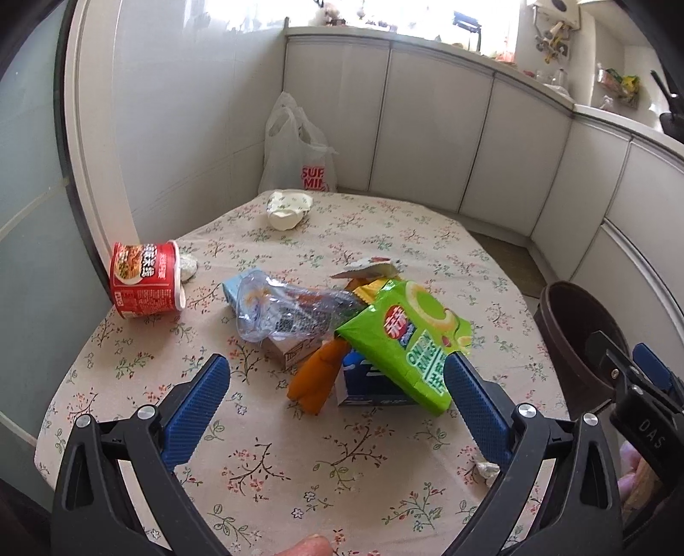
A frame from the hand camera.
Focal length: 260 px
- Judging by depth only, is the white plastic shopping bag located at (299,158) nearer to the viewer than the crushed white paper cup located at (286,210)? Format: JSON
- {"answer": false}
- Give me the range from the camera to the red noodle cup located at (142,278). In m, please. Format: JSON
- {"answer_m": 0.223}
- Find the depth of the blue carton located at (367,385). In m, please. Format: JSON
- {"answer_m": 0.201}
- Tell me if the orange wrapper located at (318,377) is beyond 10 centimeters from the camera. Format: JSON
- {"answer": true}
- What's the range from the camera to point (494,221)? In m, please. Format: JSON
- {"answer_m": 1.010}
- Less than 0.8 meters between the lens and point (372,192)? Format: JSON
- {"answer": false}
